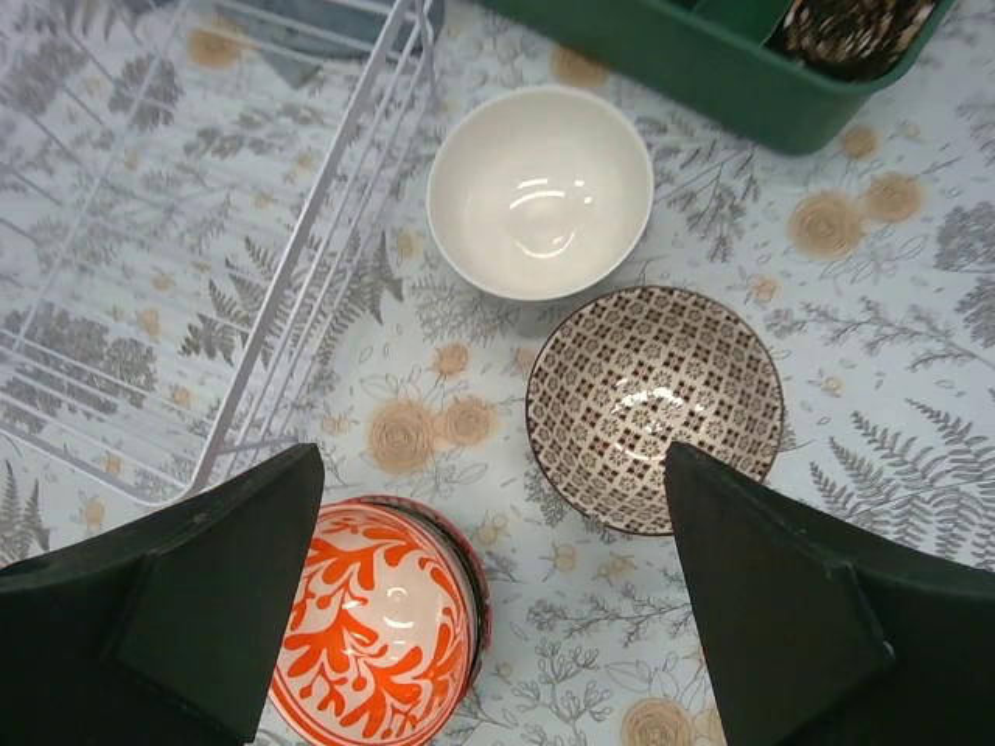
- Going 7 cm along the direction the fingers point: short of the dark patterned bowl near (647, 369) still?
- Yes.
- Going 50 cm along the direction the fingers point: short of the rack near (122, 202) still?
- No.
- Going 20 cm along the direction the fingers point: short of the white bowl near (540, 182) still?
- Yes.
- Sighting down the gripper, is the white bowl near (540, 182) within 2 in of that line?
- No.
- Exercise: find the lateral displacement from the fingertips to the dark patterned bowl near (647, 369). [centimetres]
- Right 8.2 cm.
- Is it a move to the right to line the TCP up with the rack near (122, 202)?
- No.
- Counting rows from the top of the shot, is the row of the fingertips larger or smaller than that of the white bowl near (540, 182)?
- Larger.
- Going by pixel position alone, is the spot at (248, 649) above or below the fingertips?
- Below.
